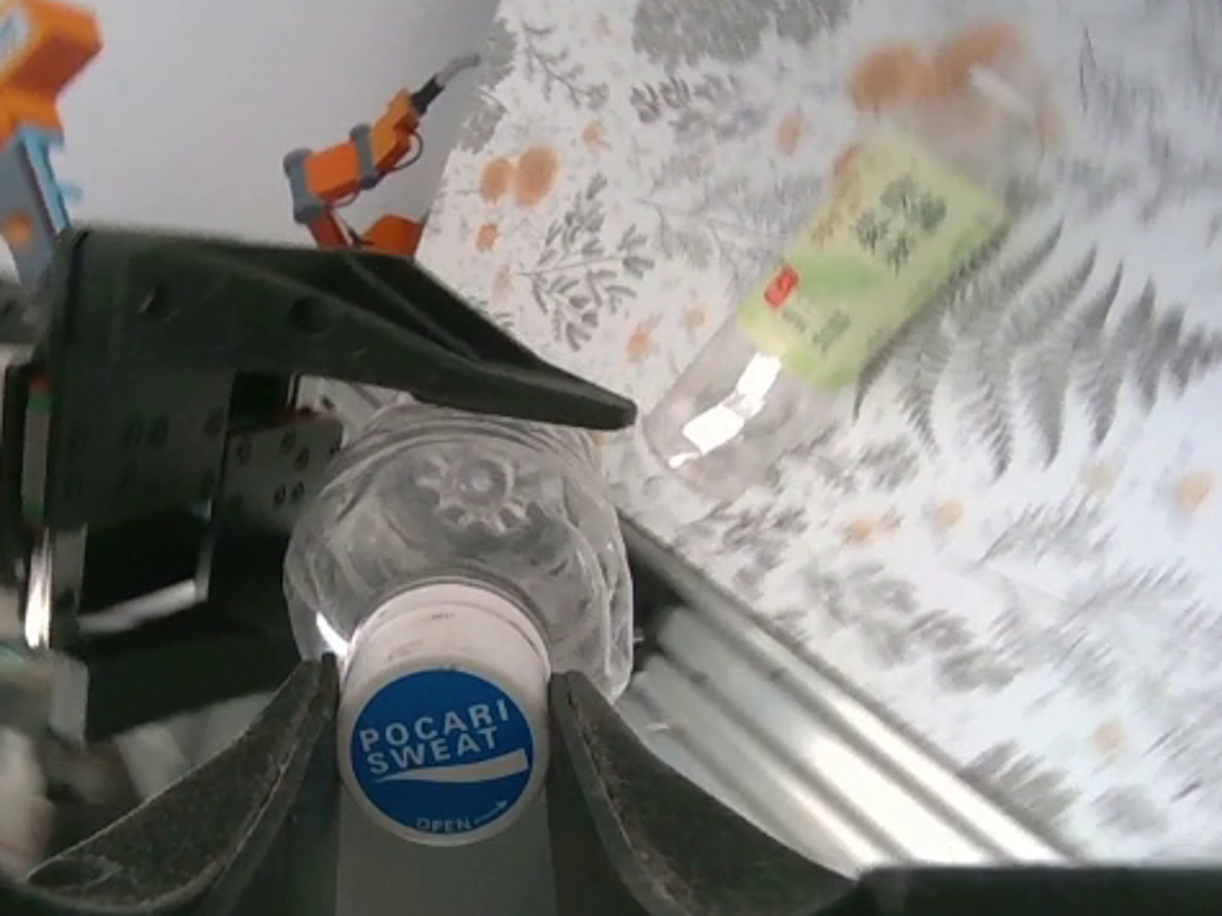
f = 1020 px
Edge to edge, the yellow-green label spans 58 millimeters.
